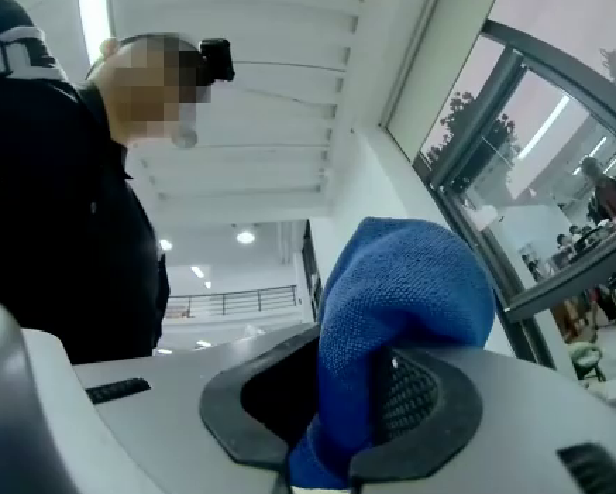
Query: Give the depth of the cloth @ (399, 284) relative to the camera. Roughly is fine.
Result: roughly 7 cm
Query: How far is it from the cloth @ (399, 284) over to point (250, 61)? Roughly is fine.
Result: roughly 186 cm
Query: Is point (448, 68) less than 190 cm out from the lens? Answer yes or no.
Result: yes
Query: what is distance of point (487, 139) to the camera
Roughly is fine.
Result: roughly 74 cm
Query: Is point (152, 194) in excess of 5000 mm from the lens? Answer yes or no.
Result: no
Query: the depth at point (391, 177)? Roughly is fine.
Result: roughly 119 cm
